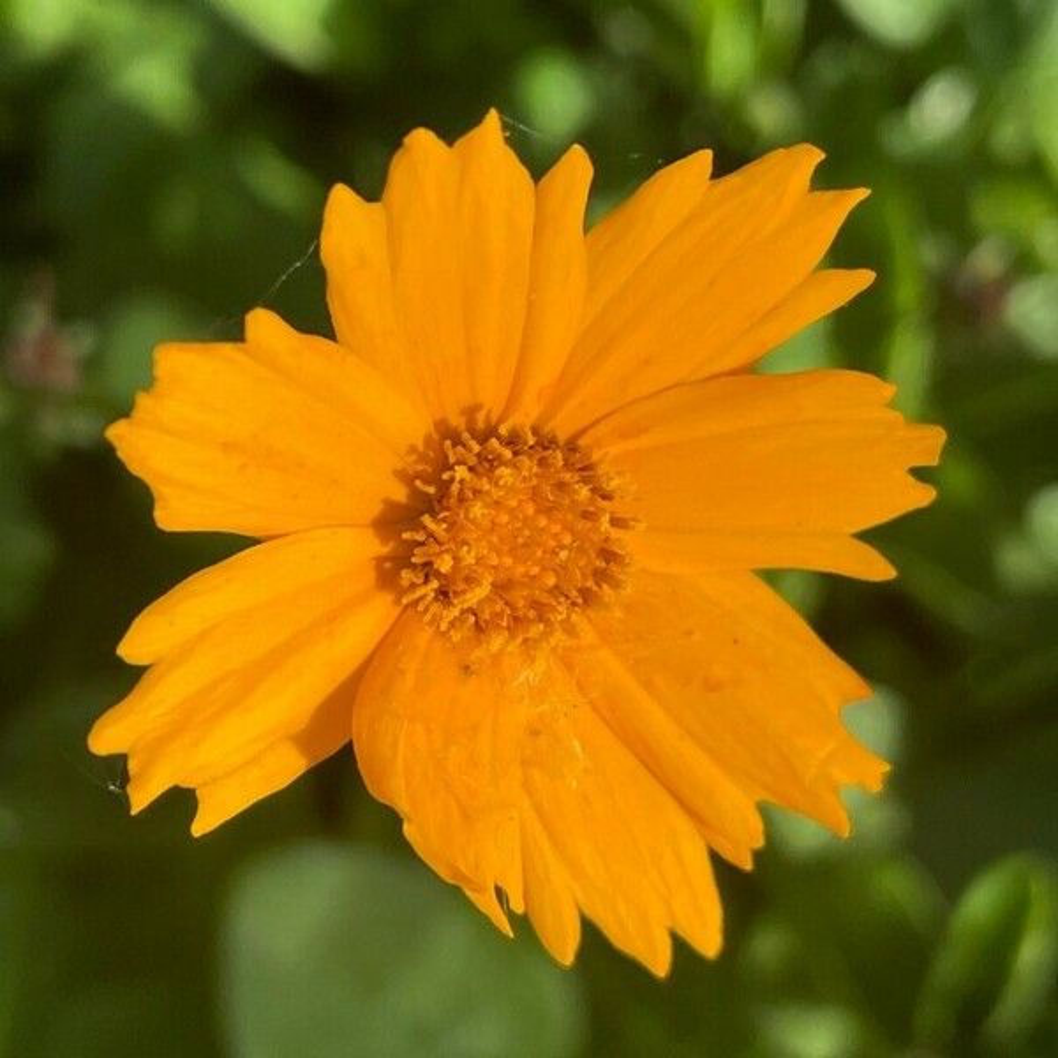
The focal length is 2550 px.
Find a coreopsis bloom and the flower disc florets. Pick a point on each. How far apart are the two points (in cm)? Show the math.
Coreopsis bloom: pixel (528, 536), depth ≈ 14.0 cm
Flower disc florets: pixel (514, 536), depth ≈ 14.0 cm
Offset in the image plane ≈ 0.1 cm
Depth offset = 14.0 - 14.0 = 0.0 cm
Distance = sqrt(offset in the image plane^2 + depth offset^2) = sqrt(0.1^2 + 0.0^2) = 0.1 cm
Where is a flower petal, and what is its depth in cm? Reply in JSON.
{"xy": [529, 796], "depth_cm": 14.0}
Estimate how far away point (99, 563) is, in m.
0.180
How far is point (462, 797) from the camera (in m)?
0.136
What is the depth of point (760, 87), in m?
0.173
